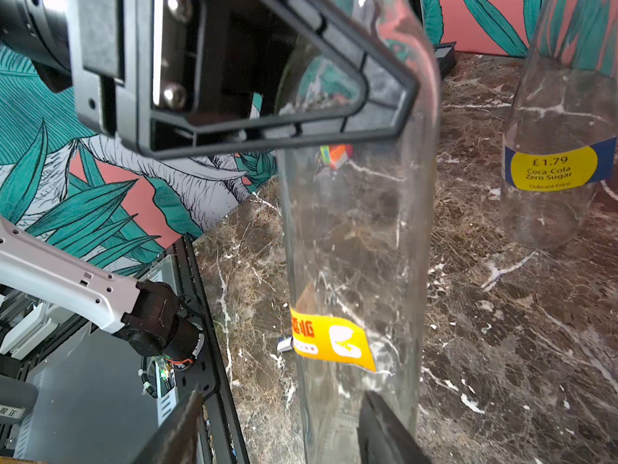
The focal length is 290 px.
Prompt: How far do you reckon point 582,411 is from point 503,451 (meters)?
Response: around 0.072 m

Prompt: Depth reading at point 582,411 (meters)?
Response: around 0.268 m

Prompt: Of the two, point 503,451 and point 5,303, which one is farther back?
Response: point 5,303

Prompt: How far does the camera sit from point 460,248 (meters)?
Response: around 0.396 m

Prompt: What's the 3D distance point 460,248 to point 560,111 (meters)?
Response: around 0.183 m

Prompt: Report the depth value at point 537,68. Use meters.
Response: around 0.246 m

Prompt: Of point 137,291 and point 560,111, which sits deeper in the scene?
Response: point 137,291

